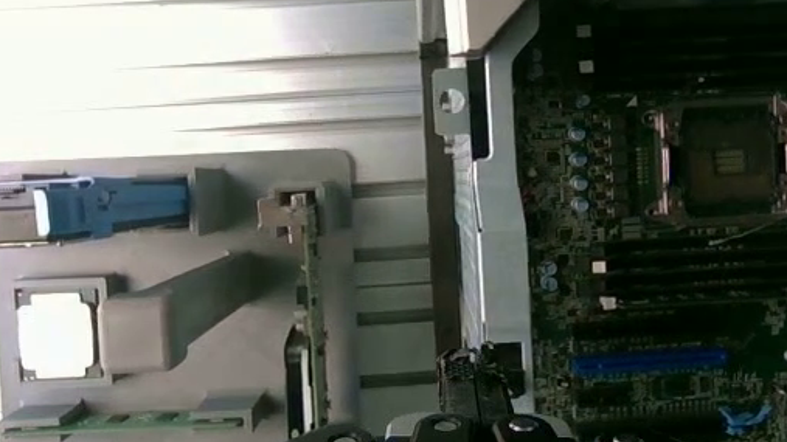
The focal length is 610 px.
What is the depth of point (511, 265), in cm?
21.1
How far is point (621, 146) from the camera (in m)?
0.356
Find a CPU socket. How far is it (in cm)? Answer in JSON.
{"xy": [727, 155], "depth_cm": 36.2}
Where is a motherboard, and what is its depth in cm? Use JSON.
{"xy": [730, 186], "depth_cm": 36.2}
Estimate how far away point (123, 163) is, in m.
0.370
